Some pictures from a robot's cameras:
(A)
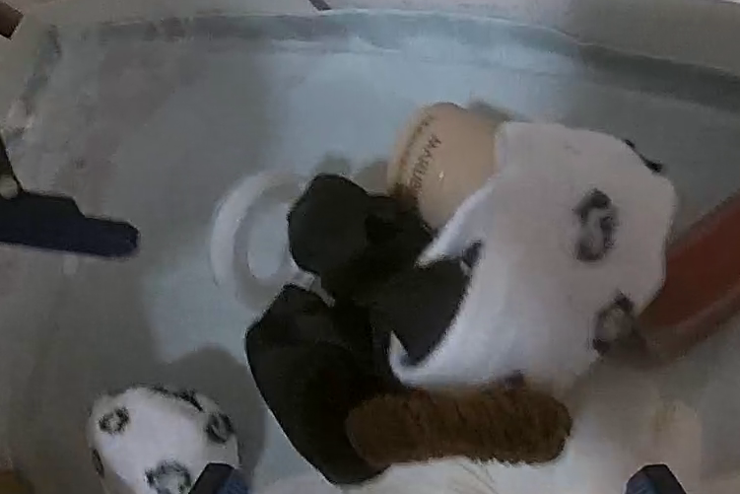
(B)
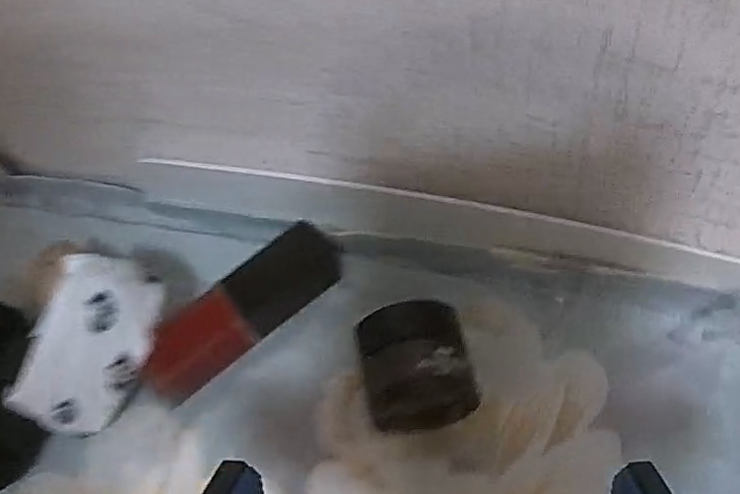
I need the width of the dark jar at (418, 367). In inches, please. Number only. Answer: 1.3
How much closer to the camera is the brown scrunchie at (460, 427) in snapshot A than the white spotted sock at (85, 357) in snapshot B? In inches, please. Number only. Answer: 2.4
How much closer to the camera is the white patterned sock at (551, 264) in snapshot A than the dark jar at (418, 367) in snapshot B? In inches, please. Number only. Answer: 2.6
